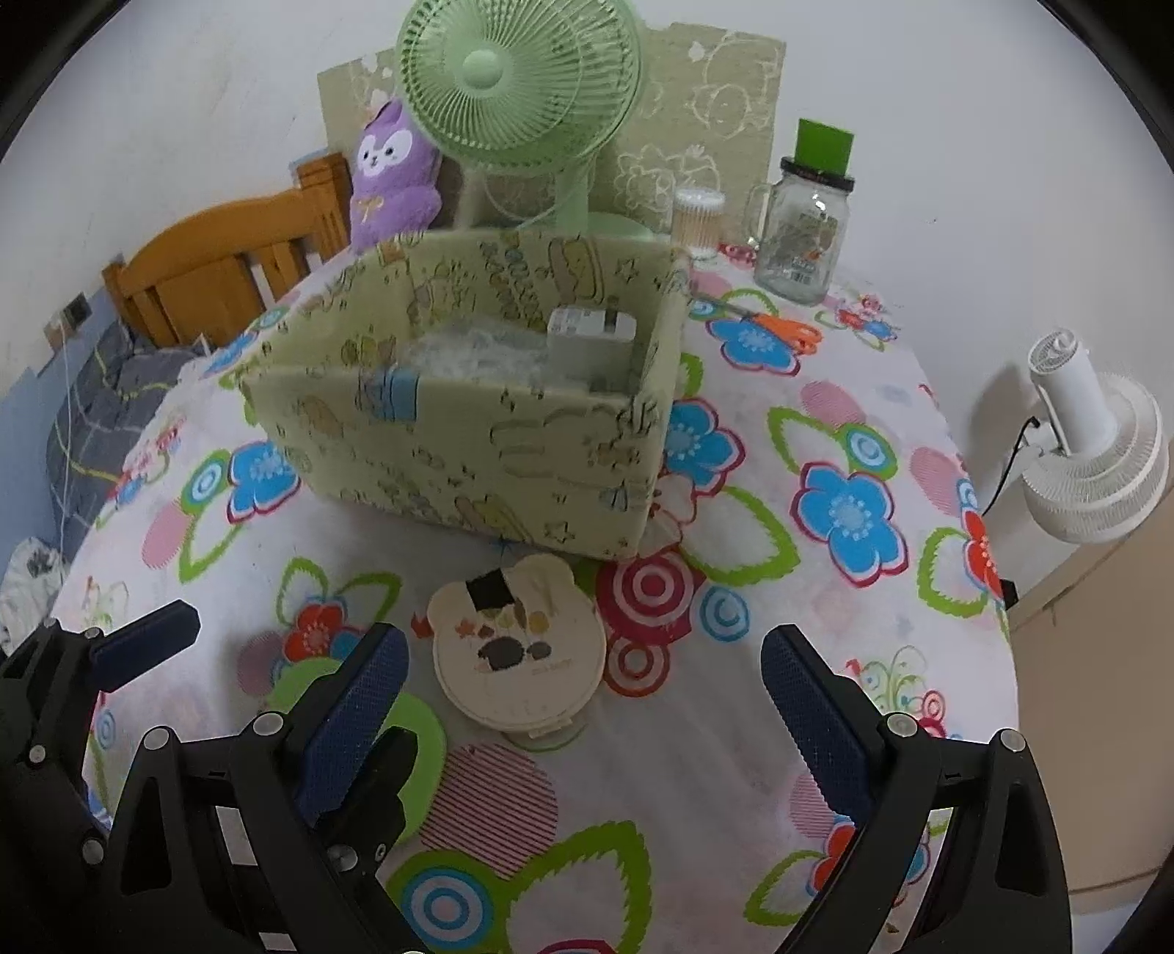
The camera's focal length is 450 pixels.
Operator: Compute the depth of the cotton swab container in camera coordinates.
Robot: Depth: 0.396 meters.
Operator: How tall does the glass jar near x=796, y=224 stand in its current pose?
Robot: I'd say 0.131 meters.
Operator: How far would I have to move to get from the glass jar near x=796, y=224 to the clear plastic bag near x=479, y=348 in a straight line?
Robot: About 0.317 meters apart.
